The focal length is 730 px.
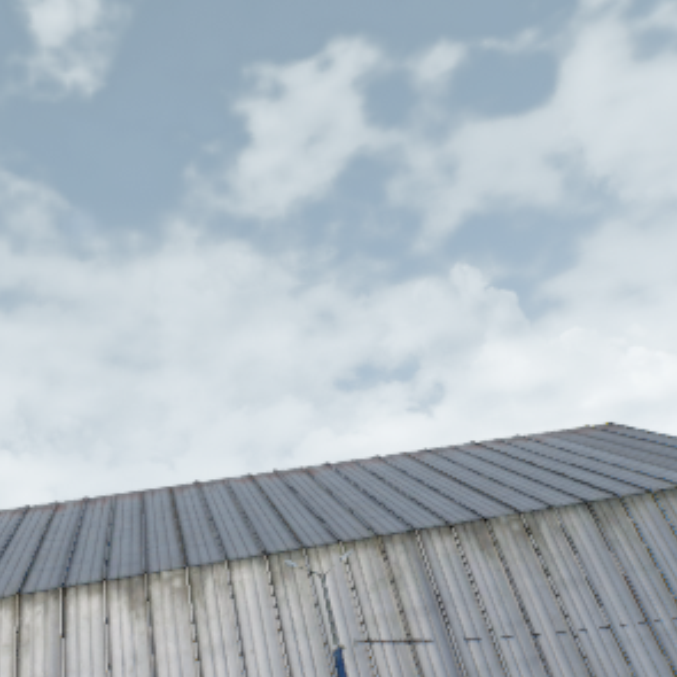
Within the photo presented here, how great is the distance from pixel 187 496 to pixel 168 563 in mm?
9524

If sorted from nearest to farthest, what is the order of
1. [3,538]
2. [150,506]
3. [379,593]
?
[379,593], [3,538], [150,506]

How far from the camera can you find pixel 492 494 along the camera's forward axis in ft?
107

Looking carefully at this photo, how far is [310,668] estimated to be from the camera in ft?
81.7

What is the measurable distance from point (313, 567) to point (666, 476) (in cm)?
1641

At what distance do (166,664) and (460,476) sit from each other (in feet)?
55.7

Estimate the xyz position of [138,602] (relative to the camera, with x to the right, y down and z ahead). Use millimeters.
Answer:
(-7025, 9266, 25254)

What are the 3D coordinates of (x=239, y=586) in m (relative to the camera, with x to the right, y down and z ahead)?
(-3.63, 8.91, 26.19)

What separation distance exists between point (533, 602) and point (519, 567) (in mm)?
1263

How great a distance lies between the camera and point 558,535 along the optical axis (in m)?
29.5

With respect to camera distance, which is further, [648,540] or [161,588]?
[648,540]

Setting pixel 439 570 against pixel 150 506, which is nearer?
pixel 439 570

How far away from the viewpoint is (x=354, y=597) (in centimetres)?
2654

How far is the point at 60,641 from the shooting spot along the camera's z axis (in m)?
24.1

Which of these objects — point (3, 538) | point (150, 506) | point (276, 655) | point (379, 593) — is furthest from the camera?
point (150, 506)

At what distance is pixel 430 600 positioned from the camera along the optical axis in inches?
1064

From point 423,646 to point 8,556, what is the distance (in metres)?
16.6

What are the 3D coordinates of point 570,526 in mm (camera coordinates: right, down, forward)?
(8757, 7397, 29777)

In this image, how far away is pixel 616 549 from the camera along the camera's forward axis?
2947 centimetres

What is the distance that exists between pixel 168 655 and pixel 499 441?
24227 millimetres

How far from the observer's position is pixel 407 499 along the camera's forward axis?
108ft

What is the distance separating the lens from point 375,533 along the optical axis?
28284 mm

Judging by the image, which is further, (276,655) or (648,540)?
(648,540)
